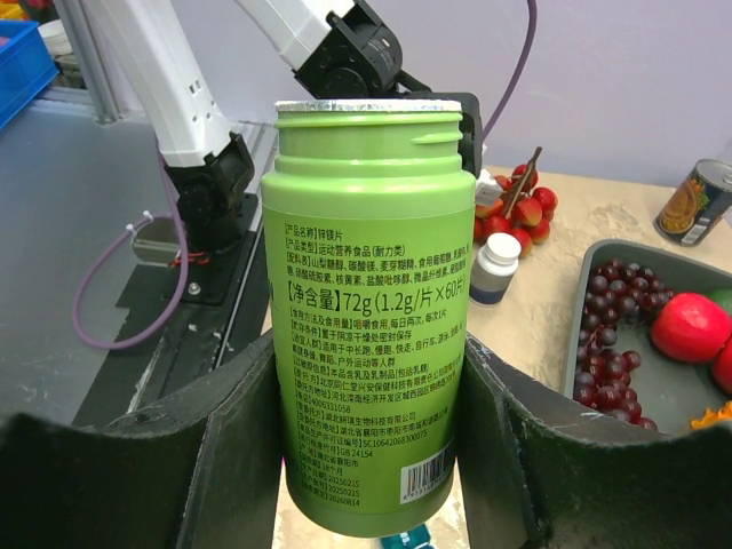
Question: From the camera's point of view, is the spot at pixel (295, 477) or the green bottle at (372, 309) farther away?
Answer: the spot at pixel (295, 477)

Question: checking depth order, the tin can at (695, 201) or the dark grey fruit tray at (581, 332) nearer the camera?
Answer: the dark grey fruit tray

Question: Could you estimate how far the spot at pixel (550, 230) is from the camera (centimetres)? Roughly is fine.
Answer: 68 centimetres

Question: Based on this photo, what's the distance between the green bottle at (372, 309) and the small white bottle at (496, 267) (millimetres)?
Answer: 448 millimetres

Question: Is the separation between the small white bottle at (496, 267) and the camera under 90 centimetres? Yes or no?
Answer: yes

